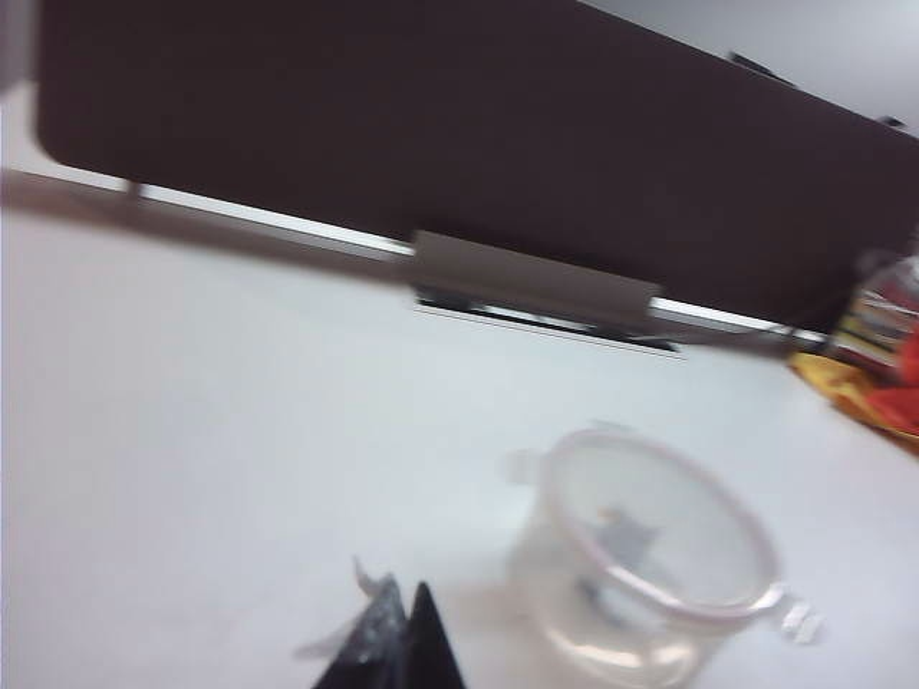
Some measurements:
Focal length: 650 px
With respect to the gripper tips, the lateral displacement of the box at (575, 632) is 7 cm to the right.
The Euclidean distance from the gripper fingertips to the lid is 35 cm.
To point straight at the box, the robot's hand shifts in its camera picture down.
